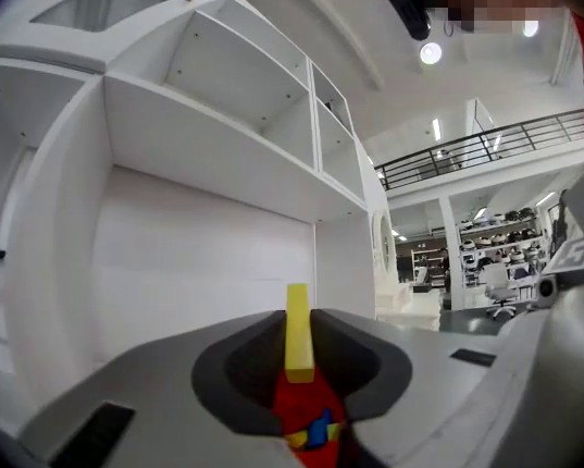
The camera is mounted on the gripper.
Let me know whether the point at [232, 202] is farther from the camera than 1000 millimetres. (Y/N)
N
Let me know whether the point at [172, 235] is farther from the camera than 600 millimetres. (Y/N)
N
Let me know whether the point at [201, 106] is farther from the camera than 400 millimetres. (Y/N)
N
